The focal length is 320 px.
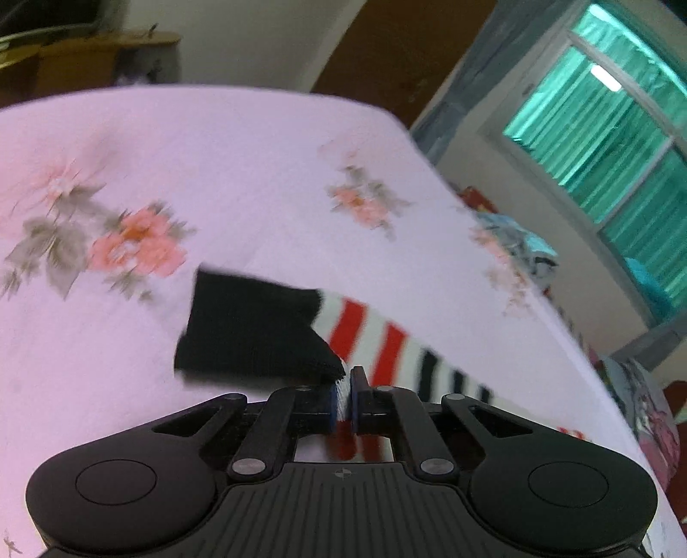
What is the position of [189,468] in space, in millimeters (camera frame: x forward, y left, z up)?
(56, 34, -36)

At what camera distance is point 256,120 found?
293 millimetres

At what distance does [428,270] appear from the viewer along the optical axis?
28.5 centimetres

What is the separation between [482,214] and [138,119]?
1316mm

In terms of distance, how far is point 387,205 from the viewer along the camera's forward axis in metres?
0.324

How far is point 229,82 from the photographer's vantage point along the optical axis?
158.0cm

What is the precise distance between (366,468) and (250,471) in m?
0.025

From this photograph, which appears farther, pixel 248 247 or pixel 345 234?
pixel 345 234

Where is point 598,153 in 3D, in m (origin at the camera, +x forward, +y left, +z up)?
(1.315, -1.498, 0.865)

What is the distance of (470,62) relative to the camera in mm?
1294

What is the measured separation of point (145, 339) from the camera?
0.381 ft

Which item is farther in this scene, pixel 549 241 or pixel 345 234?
pixel 549 241

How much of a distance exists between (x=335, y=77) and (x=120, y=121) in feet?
7.239

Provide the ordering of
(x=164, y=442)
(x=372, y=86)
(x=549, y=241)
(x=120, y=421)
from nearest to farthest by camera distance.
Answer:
(x=164, y=442), (x=120, y=421), (x=549, y=241), (x=372, y=86)

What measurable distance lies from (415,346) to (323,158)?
220 mm

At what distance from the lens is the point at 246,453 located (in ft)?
0.216

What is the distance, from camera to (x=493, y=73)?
129.1cm

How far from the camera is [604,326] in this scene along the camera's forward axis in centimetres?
146.9

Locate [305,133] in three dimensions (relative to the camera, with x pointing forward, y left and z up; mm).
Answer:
(328, 47, 187)

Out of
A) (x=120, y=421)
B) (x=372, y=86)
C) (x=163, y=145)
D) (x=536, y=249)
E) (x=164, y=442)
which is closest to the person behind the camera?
(x=164, y=442)

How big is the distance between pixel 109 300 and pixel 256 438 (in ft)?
0.328

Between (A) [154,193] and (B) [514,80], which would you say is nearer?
(A) [154,193]

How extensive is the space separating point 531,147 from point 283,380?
206.8 cm
